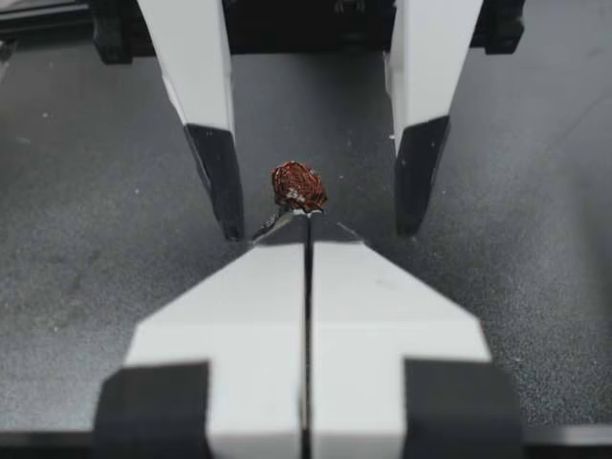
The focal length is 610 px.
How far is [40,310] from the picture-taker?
0.38m

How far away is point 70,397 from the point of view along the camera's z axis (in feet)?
1.12

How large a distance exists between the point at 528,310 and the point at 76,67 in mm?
415

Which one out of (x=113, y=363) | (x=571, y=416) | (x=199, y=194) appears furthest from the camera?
(x=199, y=194)

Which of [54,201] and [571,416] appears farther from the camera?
[54,201]

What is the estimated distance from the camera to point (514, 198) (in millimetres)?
384

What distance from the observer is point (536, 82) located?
1.455 feet

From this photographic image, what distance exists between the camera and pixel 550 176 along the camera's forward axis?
390mm

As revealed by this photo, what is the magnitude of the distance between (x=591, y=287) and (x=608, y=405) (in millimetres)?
69

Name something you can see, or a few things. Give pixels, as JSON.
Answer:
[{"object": "candy", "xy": [298, 186]}]

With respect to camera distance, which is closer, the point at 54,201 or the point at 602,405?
the point at 602,405

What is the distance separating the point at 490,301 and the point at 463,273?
2.3cm

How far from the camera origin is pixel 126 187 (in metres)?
0.43

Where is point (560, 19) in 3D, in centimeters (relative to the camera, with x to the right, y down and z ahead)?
(20.4, -17.4, 48.2)

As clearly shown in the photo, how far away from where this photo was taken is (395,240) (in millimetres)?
376

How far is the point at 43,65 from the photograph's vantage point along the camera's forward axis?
53.2cm

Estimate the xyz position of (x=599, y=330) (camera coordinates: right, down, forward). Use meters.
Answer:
(0.158, 0.049, 0.326)

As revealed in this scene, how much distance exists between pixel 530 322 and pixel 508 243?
5.4 centimetres
